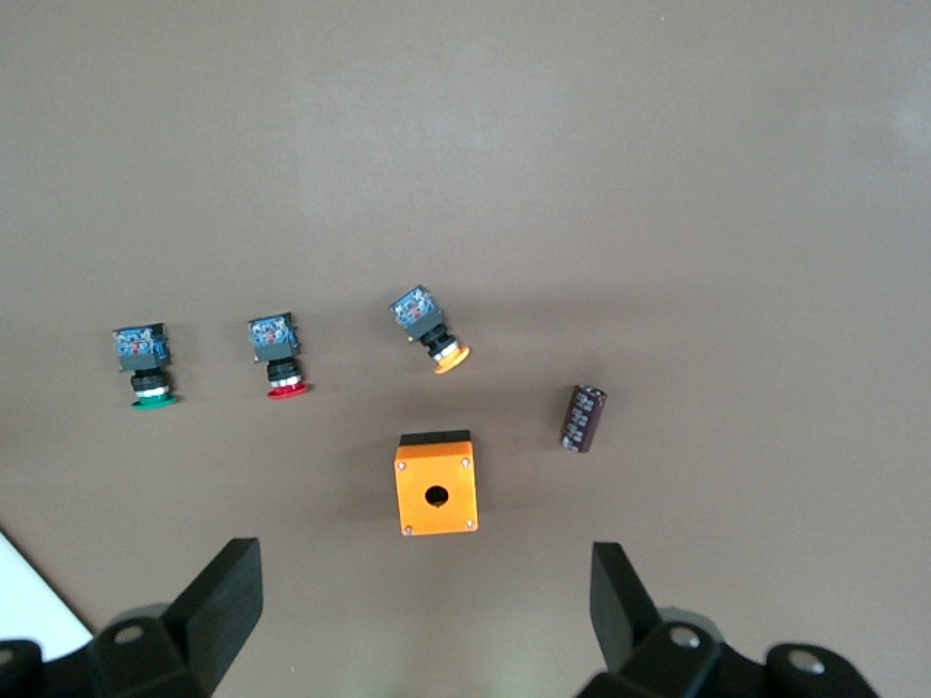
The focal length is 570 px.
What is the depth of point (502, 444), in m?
0.578
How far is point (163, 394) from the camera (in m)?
0.532
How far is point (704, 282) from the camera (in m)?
0.543
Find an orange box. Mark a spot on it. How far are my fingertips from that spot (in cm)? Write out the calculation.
Where the fingertips would meet: pixel (432, 556), depth ≈ 16.4 cm
Orange box: pixel (434, 464), depth ≈ 51.5 cm
Ahead = object depth − fingertip depth = 51.5 − 16.4 = 35.1 cm
Right of the fingertips ≈ -2.1 cm
Down from the fingertips ≈ 4.4 cm
Straight-line distance = √(ahead² + right² + down²) = √(35.1² + (-2.1)² + 4.4²) = 35.4 cm
